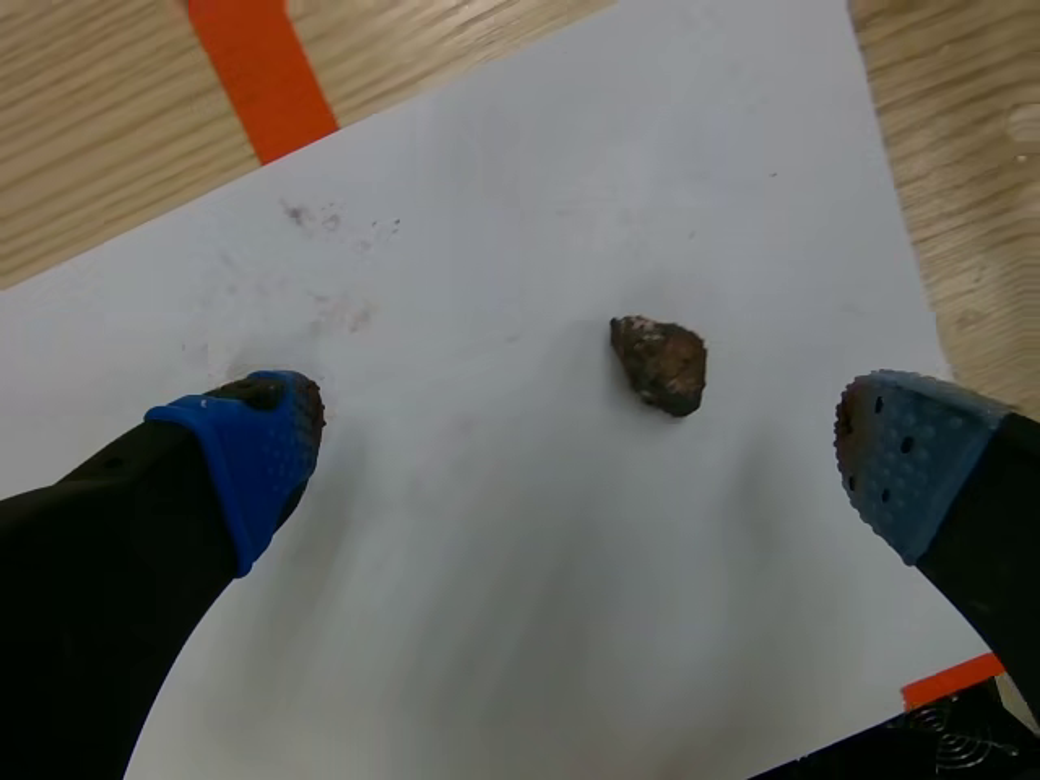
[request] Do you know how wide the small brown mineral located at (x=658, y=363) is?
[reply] Around 1.9 cm
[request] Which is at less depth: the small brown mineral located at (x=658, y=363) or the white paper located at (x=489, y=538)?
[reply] The small brown mineral
